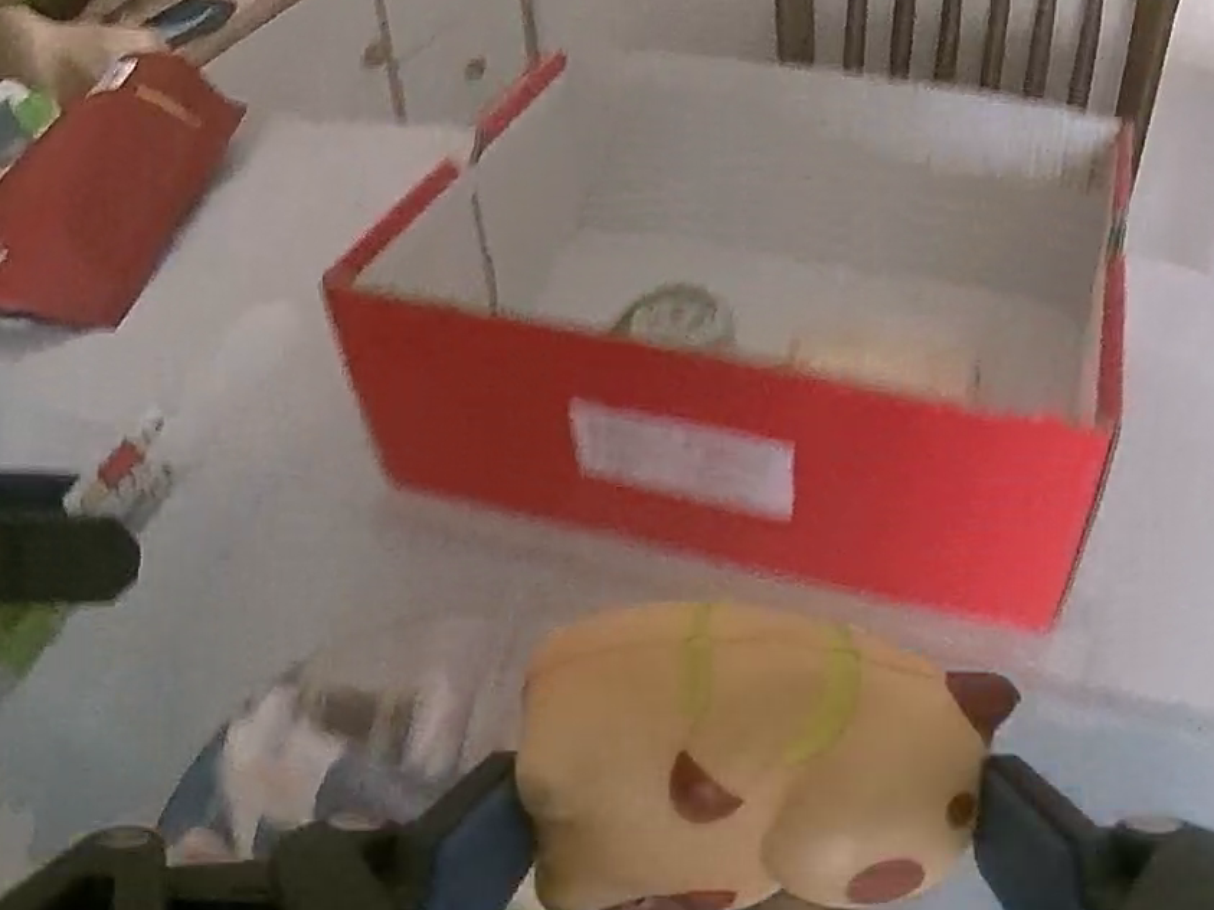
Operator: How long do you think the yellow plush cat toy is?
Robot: I make the yellow plush cat toy about 6.0 cm.
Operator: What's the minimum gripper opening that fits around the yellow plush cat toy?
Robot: Roughly 3.7 cm.
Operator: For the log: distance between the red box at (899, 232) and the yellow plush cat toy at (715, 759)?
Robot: Straight line: 42.2 cm.
